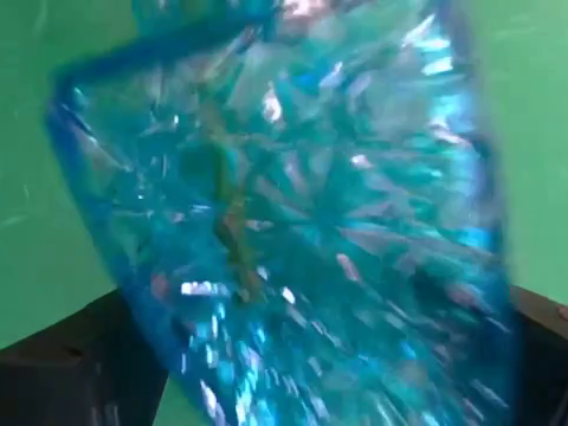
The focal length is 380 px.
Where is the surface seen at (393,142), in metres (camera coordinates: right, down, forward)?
(0.037, -0.024, 0.131)

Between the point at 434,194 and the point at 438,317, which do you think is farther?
the point at 434,194

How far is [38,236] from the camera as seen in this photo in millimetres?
118

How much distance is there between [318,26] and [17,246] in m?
0.124

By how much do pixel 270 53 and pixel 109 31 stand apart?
61 millimetres

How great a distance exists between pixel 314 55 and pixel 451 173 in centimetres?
6.2

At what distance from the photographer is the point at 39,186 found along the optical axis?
121 millimetres

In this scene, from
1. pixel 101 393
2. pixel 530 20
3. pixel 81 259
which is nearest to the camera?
pixel 101 393

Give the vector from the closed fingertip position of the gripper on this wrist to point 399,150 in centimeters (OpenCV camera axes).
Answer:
(3.4, -3.9, 2.1)

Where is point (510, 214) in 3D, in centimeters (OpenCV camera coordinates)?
(7.6, 0.1, 13.2)

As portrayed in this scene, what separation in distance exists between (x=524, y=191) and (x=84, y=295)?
0.149 m

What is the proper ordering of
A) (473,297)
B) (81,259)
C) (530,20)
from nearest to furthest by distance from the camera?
1. (473,297)
2. (81,259)
3. (530,20)

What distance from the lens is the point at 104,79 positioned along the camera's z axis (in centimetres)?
12.5

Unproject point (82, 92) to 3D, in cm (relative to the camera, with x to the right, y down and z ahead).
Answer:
(-6.8, -4.0, 12.4)

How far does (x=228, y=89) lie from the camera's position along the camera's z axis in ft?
0.402

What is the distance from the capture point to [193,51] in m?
0.127

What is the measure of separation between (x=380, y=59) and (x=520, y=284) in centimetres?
8.8

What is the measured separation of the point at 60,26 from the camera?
0.135m

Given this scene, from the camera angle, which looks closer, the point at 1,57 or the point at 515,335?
the point at 515,335

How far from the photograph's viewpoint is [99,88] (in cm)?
12.4

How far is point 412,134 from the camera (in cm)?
13.4

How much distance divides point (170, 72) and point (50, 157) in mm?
50

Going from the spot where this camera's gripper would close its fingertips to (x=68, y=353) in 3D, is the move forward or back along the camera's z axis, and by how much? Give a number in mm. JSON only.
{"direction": "back", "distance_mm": 54}

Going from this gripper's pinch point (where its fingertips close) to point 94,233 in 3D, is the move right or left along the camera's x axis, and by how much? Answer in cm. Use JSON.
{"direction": "left", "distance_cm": 6.6}

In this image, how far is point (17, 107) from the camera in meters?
0.127

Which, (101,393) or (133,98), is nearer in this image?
(101,393)

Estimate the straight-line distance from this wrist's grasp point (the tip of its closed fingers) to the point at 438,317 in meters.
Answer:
0.037
